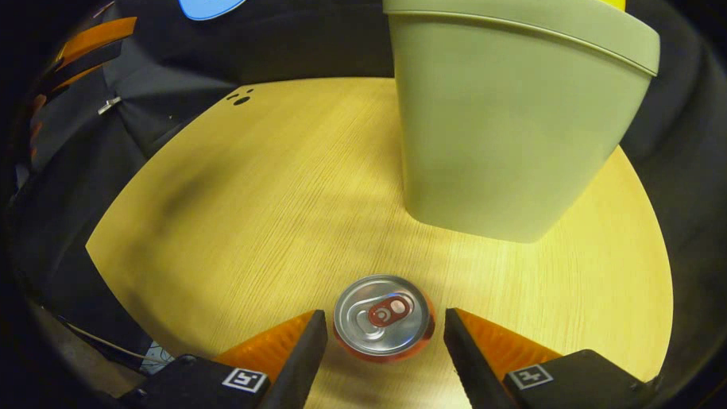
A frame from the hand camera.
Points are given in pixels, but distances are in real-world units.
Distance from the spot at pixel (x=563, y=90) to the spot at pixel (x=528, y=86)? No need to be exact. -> 1 in
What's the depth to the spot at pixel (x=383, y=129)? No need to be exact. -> 16 in
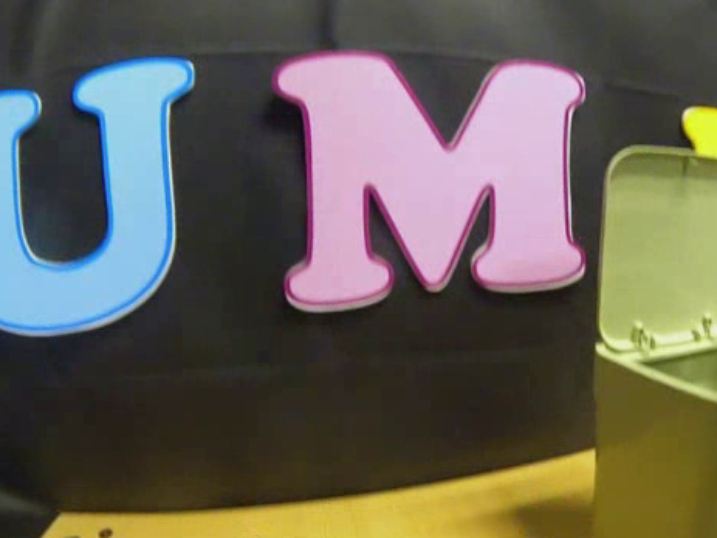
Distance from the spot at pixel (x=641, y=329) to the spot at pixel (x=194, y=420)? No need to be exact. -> 20 in
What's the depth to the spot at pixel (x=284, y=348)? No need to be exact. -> 21 in
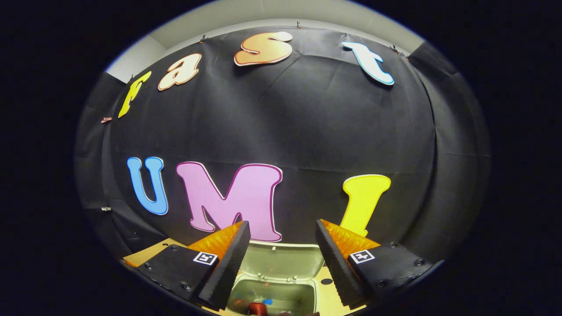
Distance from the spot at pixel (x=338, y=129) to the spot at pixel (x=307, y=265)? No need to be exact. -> 14 in
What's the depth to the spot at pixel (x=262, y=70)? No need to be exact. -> 13 in
